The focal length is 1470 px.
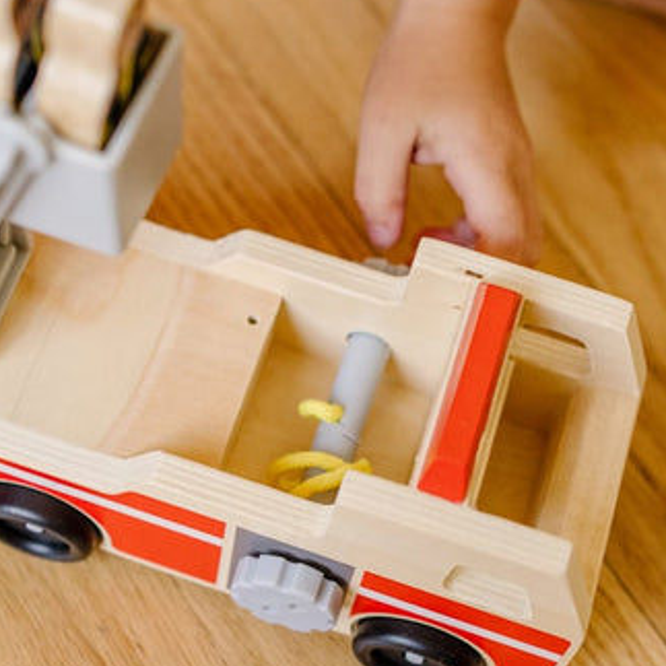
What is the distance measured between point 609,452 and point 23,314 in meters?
0.23

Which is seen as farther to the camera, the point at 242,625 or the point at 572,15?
the point at 572,15

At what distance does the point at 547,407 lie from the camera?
0.61 m

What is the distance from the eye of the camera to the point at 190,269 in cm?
58

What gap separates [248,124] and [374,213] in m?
0.13

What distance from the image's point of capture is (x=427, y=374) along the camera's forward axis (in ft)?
1.94

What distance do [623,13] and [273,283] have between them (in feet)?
1.04

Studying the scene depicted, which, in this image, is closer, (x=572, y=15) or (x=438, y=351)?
(x=438, y=351)

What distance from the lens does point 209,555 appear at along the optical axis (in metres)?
0.57

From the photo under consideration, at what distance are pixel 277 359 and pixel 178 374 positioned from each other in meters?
0.06

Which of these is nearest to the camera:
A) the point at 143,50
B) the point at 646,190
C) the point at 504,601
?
the point at 143,50

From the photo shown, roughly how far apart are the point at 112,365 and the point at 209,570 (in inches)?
3.5

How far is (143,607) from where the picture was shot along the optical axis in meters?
0.62

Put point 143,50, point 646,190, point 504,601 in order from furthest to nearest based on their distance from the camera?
point 646,190 → point 504,601 → point 143,50

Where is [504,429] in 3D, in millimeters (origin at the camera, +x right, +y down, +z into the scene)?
(72, 40, 631)

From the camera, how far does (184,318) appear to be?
57 cm

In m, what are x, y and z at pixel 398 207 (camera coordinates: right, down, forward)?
(0.03, -0.05, 0.63)

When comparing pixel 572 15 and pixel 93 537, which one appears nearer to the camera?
pixel 93 537

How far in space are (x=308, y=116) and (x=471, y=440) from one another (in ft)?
0.87

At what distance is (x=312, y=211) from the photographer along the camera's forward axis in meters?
0.71

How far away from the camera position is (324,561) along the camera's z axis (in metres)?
0.54

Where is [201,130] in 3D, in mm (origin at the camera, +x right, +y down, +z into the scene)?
(-66, -100, 721)

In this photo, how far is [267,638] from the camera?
62 cm
